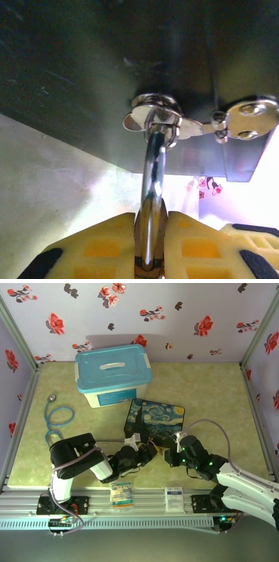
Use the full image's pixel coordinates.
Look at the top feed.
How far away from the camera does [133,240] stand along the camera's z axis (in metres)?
0.071

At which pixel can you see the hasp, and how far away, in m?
(158, 113), 0.063 m

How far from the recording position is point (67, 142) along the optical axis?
0.108 metres

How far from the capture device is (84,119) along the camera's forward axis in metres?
0.080

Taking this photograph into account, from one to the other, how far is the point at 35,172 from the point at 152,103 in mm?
60

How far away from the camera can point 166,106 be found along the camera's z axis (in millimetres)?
62

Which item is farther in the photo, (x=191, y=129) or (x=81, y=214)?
(x=81, y=214)

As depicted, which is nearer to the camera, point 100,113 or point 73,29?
point 73,29

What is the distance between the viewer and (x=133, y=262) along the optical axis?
0.207 ft

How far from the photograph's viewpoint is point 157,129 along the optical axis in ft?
0.210

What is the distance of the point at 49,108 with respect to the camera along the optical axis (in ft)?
0.244

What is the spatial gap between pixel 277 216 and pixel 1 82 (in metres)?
0.647

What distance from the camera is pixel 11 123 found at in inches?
3.26

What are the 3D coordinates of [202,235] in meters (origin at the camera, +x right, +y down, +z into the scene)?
(0.020, 0.030, 0.071)

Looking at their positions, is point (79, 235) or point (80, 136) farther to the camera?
point (80, 136)

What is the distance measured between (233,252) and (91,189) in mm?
86

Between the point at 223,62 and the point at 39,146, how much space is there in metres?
0.078

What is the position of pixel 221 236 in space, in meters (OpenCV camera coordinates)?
(0.025, 0.030, 0.070)
